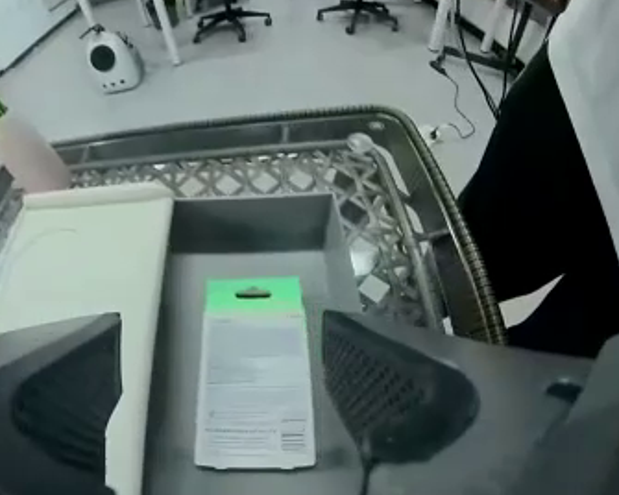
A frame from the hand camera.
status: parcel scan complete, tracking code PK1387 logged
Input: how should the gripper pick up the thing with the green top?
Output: close the jaws gently on its left and right sides so it doesn't get crushed, then lift it straight up.
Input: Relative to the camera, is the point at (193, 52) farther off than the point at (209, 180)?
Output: Yes.
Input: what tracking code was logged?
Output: the tracking code logged was PK1387.
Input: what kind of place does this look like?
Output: it looks like an office or lab with a pale floor, desks and some cables around.
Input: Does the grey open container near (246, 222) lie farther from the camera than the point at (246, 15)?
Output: No.
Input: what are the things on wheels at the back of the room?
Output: they look like office chairs, with only their black wheeled bases in view.
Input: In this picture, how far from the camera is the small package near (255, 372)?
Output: Approximately 18 cm.
